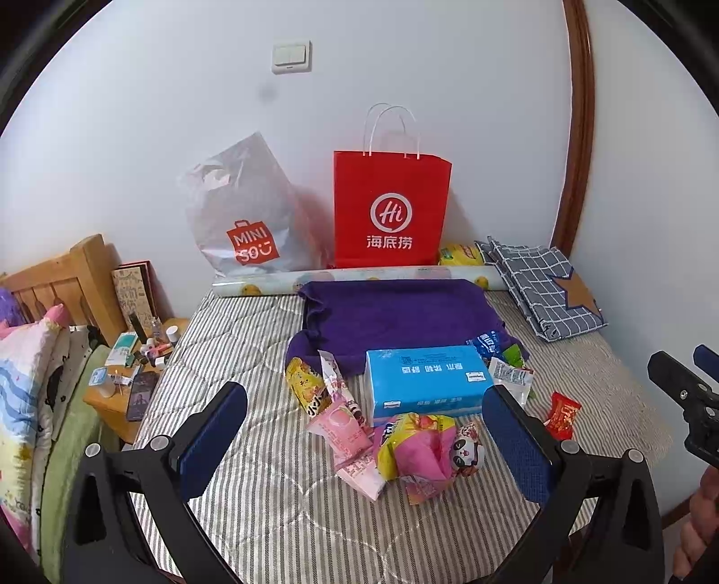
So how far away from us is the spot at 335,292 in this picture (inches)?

Approx. 20.7 in

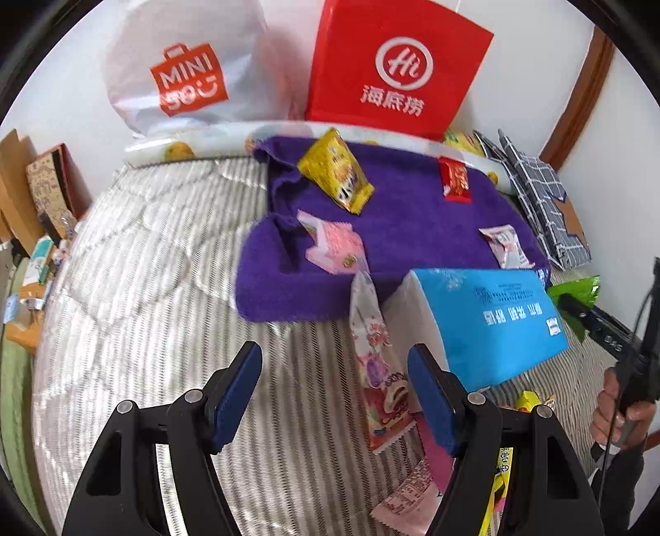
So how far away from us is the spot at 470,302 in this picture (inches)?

Approx. 5.7 in

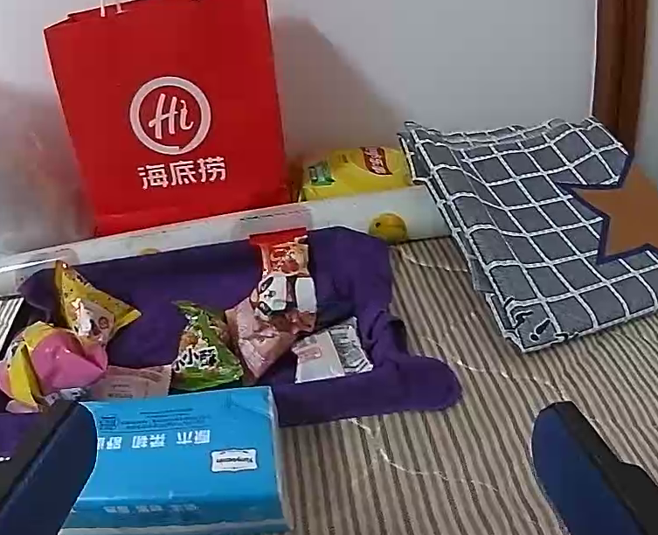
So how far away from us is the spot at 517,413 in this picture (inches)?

Approx. 14.7 in

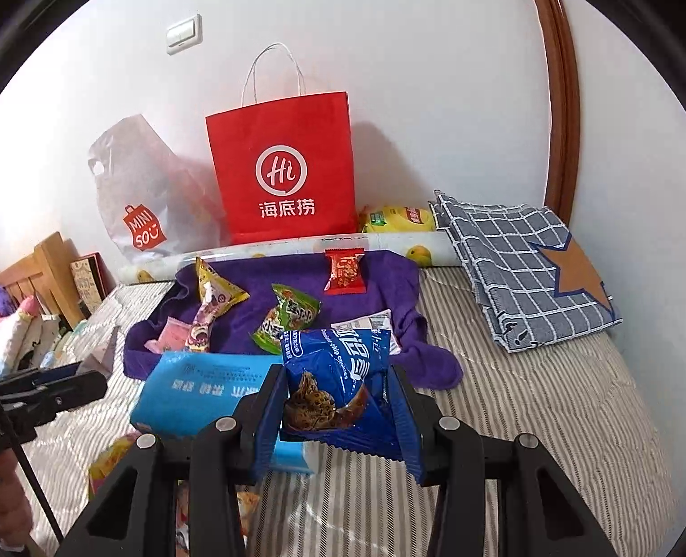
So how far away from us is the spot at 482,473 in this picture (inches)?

Approx. 2.0 in

